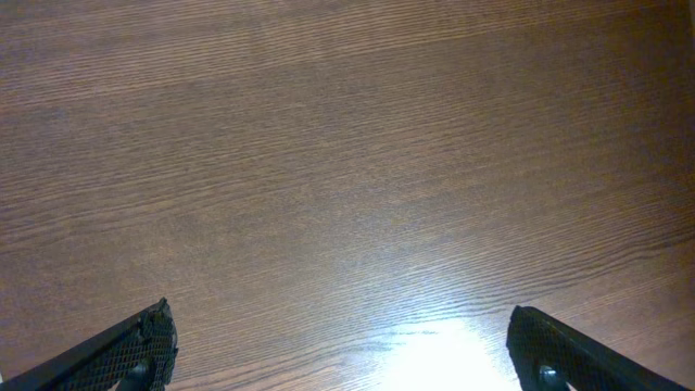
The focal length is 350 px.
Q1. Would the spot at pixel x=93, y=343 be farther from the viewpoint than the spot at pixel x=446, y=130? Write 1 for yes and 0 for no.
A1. 0

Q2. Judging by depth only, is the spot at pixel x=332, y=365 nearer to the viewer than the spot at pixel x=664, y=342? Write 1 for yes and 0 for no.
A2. 1

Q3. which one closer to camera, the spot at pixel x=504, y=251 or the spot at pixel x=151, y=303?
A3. The spot at pixel x=151, y=303.

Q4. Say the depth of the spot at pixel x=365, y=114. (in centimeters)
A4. 32.1 centimetres.

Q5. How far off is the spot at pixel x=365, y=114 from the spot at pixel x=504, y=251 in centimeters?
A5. 19.6 centimetres.

